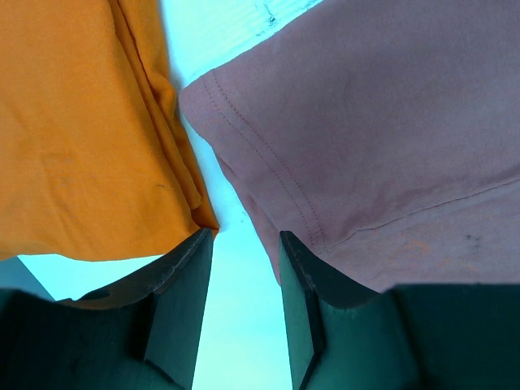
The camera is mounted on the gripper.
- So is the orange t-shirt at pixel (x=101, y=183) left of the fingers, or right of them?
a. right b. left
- b. left
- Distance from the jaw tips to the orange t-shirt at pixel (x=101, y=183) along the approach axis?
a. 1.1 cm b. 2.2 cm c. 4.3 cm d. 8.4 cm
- c. 4.3 cm
